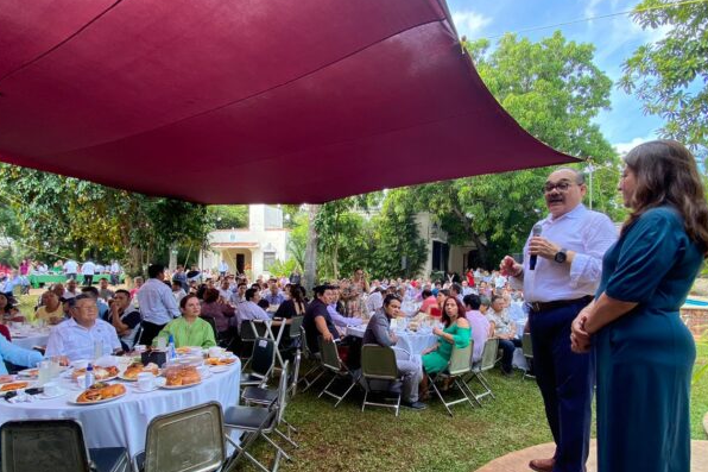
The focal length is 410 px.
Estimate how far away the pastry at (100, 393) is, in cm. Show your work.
Edge pixels: (75, 399), (126, 388)
Real size ~ 33.2 cm
Size in the image = sqrt((126 - 75)**2 + (399 - 388)**2) = 52 px
Depth = focal length * real size / size in the image = 410 * 33.2 / 52 = 261.8 cm
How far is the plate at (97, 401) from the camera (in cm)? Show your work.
Edge pixels: (67, 402), (126, 394)
Real size ~ 37.4 cm
Size in the image = sqrt((126 - 67)**2 + (402 - 394)**2) = 60 px
Depth = focal length * real size / size in the image = 410 * 37.4 / 60 = 255.6 cm
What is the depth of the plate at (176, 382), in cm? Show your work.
Edge pixels: (160, 380), (201, 380)
Real size ~ 28.9 cm
Size in the image = 201 - 160 = 41 px
Depth = focal length * real size / size in the image = 410 * 28.9 / 41 = 289.0 cm
